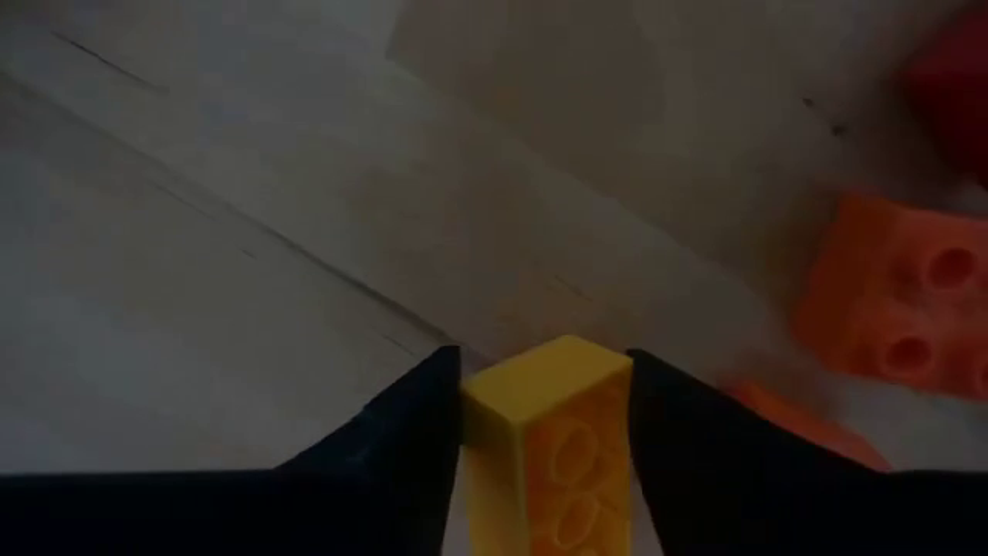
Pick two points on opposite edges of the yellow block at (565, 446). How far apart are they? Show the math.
Real size ≈ 3.1 cm
Opposite edges: (463, 446), (629, 446)
Size in the image = 629 − 463 = 166 px
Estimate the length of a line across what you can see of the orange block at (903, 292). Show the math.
Real size ≈ 3.0 cm
Opposite edges: (885, 380), (920, 210)
Size in the image = √((920 − 885)² + (380 − 210)²) = 174 px
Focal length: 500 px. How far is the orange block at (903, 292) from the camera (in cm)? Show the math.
Distance = focal length × real size ÷ size in the image = 500 × 3.0 ÷ 174 = 8.6 cm
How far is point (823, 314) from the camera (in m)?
0.096
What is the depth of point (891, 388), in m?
0.110
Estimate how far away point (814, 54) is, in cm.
9.1
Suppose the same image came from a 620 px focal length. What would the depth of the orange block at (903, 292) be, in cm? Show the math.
Distance = focal length × real size ÷ size in the image = 620 × 3.0 ÷ 174 = 10.7 cm
